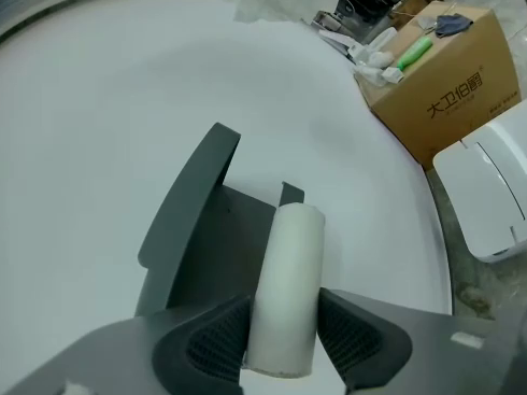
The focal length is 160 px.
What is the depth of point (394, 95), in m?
0.596
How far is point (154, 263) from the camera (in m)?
0.063
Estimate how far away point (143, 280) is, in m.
0.112
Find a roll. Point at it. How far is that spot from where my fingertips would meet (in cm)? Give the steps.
Where the fingertips would meet: pixel (296, 285), depth ≈ 11.0 cm
Roll: pixel (286, 299), depth ≈ 8.3 cm
Ahead = object depth - fingertip depth = 8.3 - 11.0 = -2.7 cm
Right of the fingertips ≈ -0.7 cm
Down from the fingertips ≈ -0.5 cm
Straight-line distance = √(ahead² + right² + down²) = √((-2.7)² + (-0.7)² + (-0.5)²) = 2.8 cm
